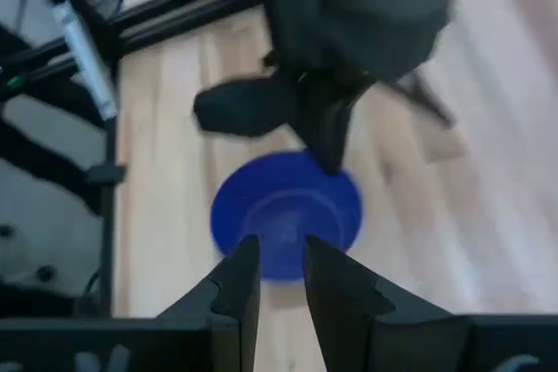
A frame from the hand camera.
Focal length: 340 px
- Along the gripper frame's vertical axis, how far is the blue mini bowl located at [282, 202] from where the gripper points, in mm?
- down by 62 millimetres
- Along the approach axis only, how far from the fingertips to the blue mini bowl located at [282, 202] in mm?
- approx. 183 millimetres
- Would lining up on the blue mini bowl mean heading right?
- yes
